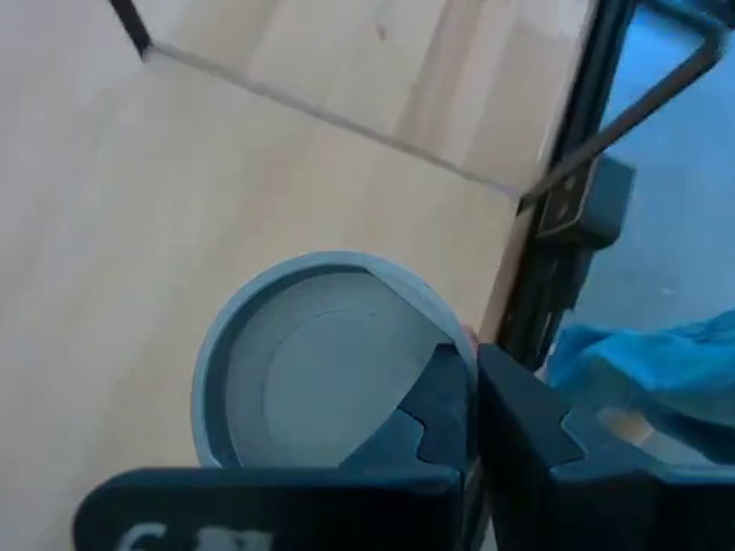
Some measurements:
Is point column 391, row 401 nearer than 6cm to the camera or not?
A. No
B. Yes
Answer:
A
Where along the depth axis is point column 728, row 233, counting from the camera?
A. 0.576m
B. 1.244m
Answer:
B
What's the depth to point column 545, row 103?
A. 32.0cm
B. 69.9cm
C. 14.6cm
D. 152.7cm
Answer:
A
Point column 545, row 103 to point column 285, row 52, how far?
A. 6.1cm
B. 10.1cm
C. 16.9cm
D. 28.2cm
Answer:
C
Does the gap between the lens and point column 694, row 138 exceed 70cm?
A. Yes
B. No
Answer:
A
